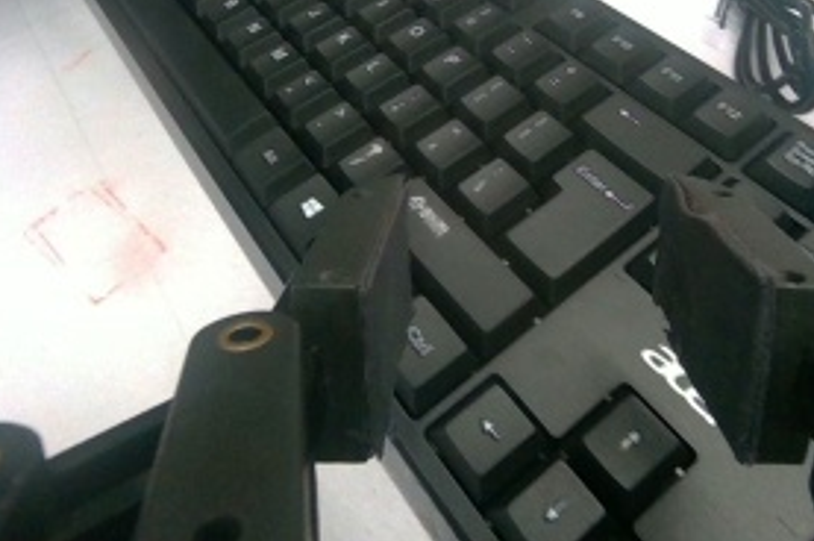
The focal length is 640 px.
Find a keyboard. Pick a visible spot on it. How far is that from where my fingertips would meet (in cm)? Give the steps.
Where the fingertips would meet: at (528, 227), depth ≈ 11.2 cm
Keyboard: at (359, 45), depth ≈ 19.9 cm
Forward = object depth − fingertip depth = 19.9 − 11.2 = 8.7 cm
Right of the fingertips ≈ -4.6 cm
Down from the fingertips ≈ -5.1 cm
Straight-line distance = √(forward² + right² + down²) = √(8.7² + (-4.6)² + (-5.1)²) = 11.1 cm
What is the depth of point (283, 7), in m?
0.22
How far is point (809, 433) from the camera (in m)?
0.07
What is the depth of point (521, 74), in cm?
18.4
